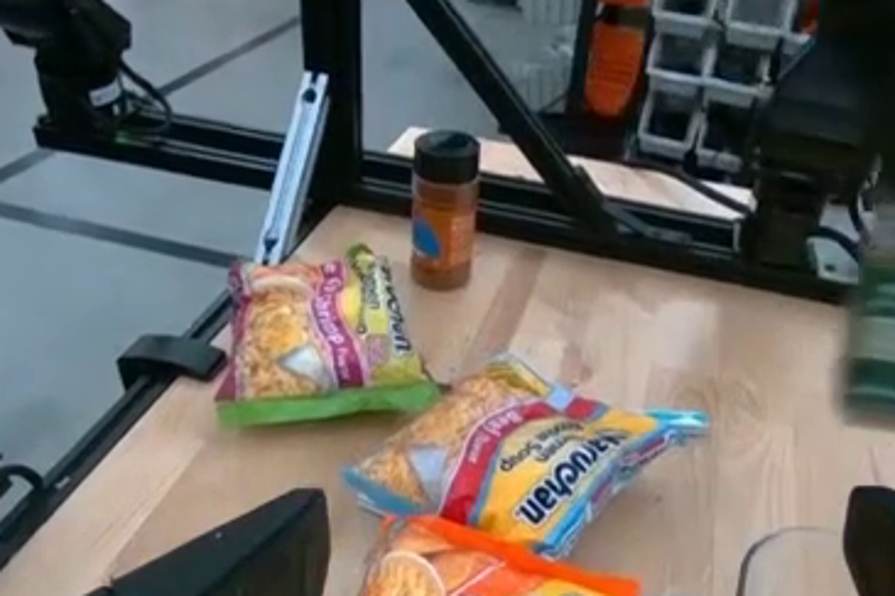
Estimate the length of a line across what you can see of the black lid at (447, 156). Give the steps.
Physical span ≈ 4.2 cm
Edges: (415, 156), (479, 156)
Span in the image = 479 - 415 = 64 px
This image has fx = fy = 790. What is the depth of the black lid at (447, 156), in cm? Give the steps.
Distance from the camera = focal length * physical span / span in the image = 790 * 4.2 / 64 = 51.8 cm
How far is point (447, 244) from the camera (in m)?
0.558
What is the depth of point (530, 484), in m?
0.374
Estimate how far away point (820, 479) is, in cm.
46.7
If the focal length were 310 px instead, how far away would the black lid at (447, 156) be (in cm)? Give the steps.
Distance from the camera = focal length * physical span / span in the image = 310 * 4.2 / 64 = 20.3 cm
